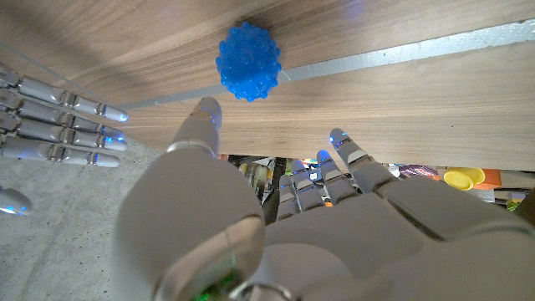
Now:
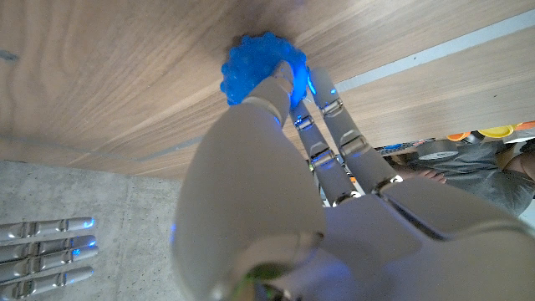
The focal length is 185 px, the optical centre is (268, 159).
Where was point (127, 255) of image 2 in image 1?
[76, 207]
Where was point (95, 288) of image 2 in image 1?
[29, 231]
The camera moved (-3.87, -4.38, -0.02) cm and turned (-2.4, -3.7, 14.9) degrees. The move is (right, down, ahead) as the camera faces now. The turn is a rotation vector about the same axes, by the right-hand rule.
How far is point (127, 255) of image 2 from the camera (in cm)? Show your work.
Match in image 1: (76, 207)
Lens distortion: small, but non-square pixels can throw off triangulation
Estimated depth ≈ 69.3 cm
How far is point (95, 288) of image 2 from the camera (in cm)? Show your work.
Match in image 1: (29, 231)
Lens distortion: small, but non-square pixels can throw off triangulation
Estimated depth ≈ 60.5 cm
